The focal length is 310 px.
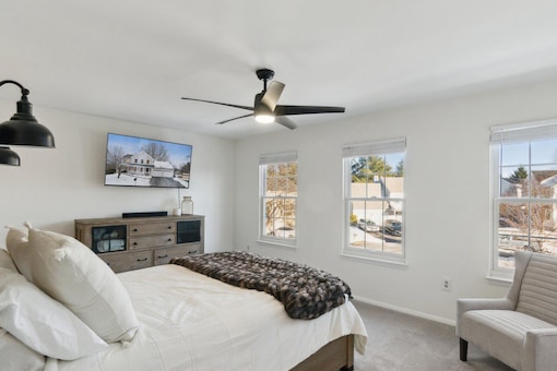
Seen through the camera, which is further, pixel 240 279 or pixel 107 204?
pixel 107 204

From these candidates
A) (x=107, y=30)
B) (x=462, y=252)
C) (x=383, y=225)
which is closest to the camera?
(x=107, y=30)

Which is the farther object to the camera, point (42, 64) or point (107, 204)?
point (107, 204)

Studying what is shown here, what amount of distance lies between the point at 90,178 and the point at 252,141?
8.24 feet

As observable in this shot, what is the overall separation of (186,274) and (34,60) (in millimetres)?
2108

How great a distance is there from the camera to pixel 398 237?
3721 millimetres

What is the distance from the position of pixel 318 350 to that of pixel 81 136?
13.2ft

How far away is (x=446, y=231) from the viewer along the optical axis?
3.23m

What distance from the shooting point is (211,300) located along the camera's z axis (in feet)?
6.52

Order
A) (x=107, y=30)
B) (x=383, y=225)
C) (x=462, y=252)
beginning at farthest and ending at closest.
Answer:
1. (x=383, y=225)
2. (x=462, y=252)
3. (x=107, y=30)

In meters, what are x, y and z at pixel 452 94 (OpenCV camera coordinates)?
(1.83, -0.95, 3.10)

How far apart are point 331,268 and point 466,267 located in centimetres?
176

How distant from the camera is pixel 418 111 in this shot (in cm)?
349

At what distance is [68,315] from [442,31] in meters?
2.57

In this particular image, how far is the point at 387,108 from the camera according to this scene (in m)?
3.72

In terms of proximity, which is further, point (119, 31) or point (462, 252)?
point (462, 252)

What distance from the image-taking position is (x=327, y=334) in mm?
2127

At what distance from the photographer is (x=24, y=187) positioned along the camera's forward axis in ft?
12.6

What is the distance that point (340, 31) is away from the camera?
79.2 inches

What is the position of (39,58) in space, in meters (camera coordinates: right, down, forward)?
(-1.87, -1.00, 2.57)

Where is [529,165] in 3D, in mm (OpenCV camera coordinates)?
(2437, -195, 2807)

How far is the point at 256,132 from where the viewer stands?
5265 millimetres

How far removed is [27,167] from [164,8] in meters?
3.19
